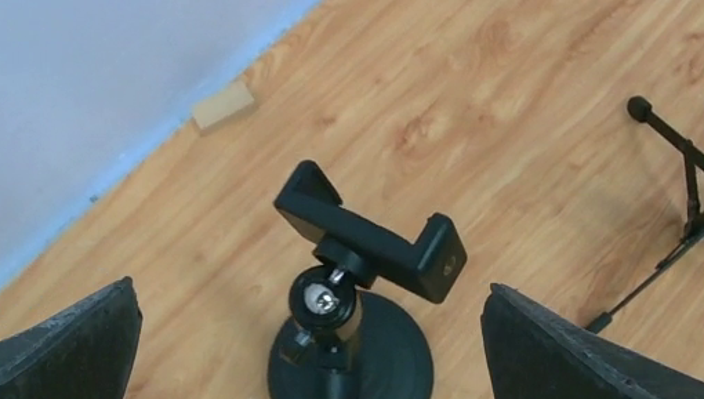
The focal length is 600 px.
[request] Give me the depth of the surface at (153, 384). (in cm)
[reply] 41.0 cm.
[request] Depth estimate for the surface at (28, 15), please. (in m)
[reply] Looks like 0.339 m.
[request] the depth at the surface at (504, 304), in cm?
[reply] The surface at (504, 304) sits about 13.5 cm away.
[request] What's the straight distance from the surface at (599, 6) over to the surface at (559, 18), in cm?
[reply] ~3.6 cm
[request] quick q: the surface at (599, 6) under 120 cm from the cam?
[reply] yep
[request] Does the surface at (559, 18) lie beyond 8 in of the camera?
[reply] yep
